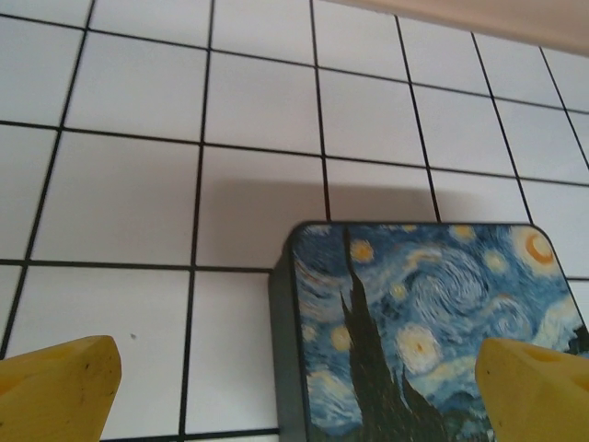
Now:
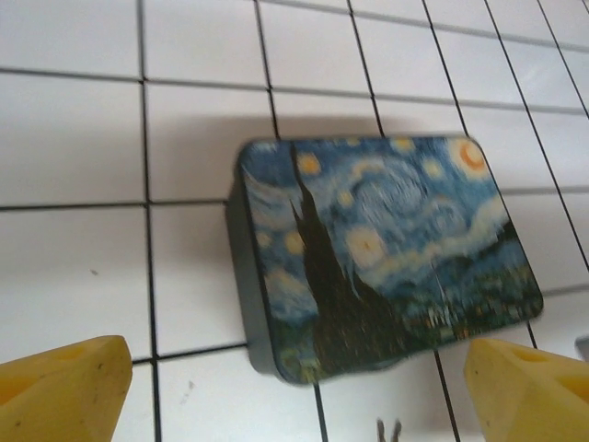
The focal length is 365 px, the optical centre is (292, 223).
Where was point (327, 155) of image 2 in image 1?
[381, 241]
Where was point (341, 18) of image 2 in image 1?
[399, 87]
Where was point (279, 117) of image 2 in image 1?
[331, 185]
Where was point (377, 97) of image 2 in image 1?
[433, 169]
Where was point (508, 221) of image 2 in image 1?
[581, 325]
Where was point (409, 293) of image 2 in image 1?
[465, 406]
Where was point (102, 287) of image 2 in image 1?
[139, 353]
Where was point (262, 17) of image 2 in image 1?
[321, 85]
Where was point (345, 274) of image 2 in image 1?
[394, 379]
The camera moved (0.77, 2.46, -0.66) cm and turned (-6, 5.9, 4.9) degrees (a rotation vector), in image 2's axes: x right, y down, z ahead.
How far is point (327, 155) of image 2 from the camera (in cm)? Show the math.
In image 1: (381, 241)
Lens distortion: small
Corrected for the turn = (381, 241) rotated by (6, -5.9, -4.9) degrees = (342, 197)
Parallax in y = 197 - 155 = 42 px
Pixels from centre = 197 - 223 = -26 px
Depth = (focal length · move down - pixels from centre · move ahead) / parallax = (365 · 2.46 - (-26) · (-0.66)) / 42 = (897.9 - 17.16) / 42 = 880.74 / 42 = 21.0 cm
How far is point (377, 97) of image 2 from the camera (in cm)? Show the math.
In image 1: (433, 169)
Lens distortion: small
Corrected for the turn = (433, 169) rotated by (6, -5.9, -4.9) degrees = (387, 121)
Parallax in y = 121 - 97 = 24 px
Pixels from centre = 121 - 223 = -102 px
Depth = (focal length · move down - pixels from centre · move ahead) / parallax = (365 · 2.46 - (-102) · (-0.66)) / 24 = (897.9 - 67.32) / 24 = 830.58 / 24 = 34.6 cm
